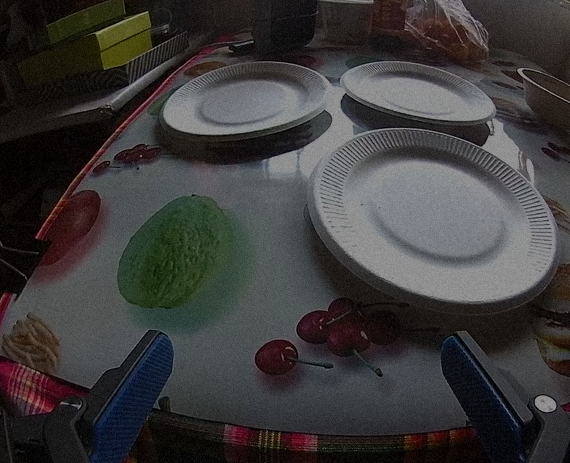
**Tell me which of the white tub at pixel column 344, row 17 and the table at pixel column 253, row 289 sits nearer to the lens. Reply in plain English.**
The table is the nearer one.

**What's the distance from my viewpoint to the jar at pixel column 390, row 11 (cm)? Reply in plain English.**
Somewhere near 44.1 centimeters.

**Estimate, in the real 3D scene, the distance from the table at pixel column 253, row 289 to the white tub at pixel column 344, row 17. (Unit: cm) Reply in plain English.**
About 53.6 centimeters.

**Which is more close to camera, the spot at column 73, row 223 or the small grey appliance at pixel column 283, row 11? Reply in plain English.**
Looks like the spot at column 73, row 223.

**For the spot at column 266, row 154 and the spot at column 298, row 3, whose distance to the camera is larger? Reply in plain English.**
That would be the spot at column 298, row 3.

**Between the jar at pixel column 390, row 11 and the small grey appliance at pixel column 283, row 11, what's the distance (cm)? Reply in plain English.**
That's roughly 18.3 centimeters.

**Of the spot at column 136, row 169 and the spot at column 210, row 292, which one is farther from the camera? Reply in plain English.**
The spot at column 136, row 169 is the farther one.

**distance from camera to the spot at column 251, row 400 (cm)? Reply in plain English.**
13.0 centimeters, roughly.

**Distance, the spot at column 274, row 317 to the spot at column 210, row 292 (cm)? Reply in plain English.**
Close to 3.8 centimeters.

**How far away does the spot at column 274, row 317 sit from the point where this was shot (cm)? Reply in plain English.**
15.8 centimeters from the camera.

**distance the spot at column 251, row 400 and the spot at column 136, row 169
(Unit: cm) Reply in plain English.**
Roughly 21.4 centimeters.

